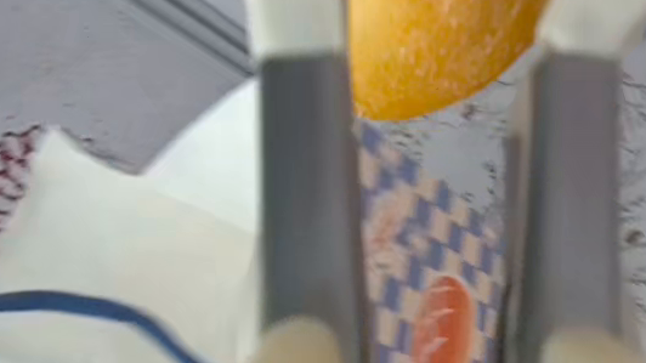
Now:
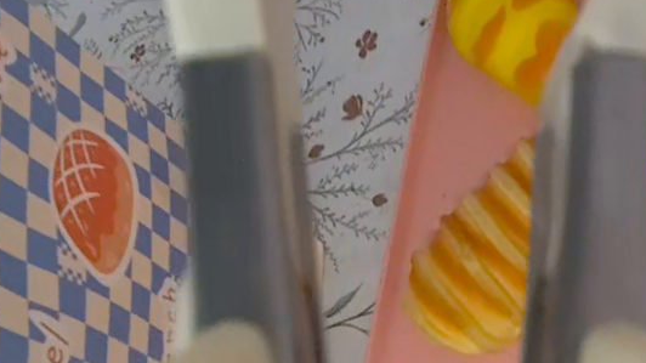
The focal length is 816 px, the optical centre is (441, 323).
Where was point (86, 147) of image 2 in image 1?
[443, 293]
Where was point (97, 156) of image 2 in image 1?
[450, 300]
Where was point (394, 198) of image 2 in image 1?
out of view
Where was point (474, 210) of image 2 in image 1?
out of view
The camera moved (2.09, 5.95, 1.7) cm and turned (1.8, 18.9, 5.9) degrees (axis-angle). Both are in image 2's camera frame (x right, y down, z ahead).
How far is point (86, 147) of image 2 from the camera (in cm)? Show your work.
In image 1: (443, 293)
Lens distortion: small, but non-square pixels can throw off triangulation
Estimated depth ~ 28.9 cm
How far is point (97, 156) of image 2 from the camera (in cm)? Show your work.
In image 1: (450, 300)
Lens distortion: small, but non-square pixels can throw off triangulation
Estimated depth ~ 29.3 cm
